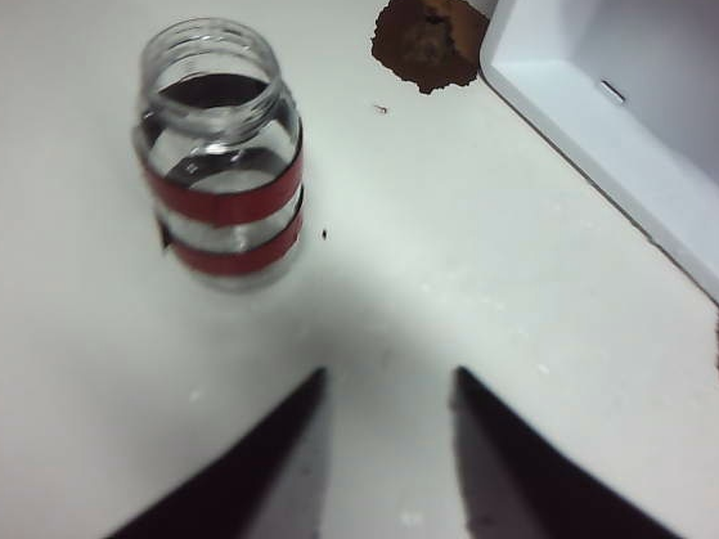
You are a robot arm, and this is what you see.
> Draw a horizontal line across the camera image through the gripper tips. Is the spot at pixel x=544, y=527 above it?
No.
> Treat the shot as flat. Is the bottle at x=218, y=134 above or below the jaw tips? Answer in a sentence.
In the shot, the bottle at x=218, y=134 is above the jaw tips.
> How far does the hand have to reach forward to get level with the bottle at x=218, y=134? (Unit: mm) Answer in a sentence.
Ignoring sideways offset, the bottle at x=218, y=134 is ahead of the fingertips along the gripper's axis by 124 mm.
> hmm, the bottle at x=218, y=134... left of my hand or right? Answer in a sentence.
The lateral correction needed for the bottle at x=218, y=134 is to the left.
